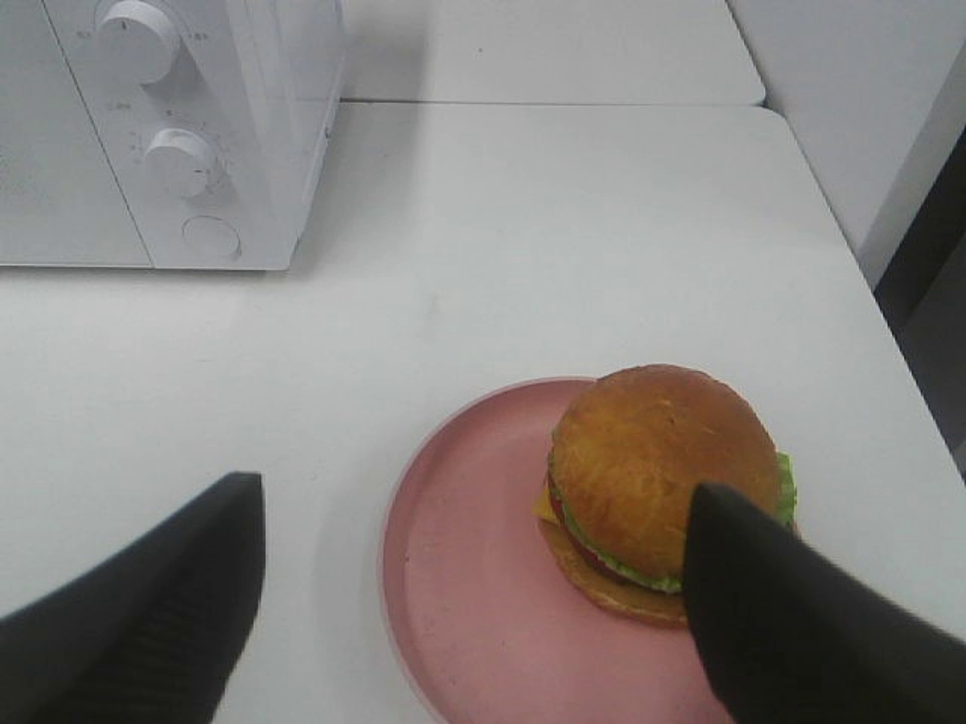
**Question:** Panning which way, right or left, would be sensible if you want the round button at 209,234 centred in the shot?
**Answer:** left

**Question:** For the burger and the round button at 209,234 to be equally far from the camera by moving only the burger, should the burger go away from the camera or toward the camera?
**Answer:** away from the camera

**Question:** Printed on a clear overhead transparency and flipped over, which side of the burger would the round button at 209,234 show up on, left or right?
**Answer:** right

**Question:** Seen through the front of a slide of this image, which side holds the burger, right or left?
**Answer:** right

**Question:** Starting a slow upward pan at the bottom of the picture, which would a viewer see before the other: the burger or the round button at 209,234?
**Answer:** the burger

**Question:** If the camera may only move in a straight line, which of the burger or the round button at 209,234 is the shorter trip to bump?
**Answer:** the burger

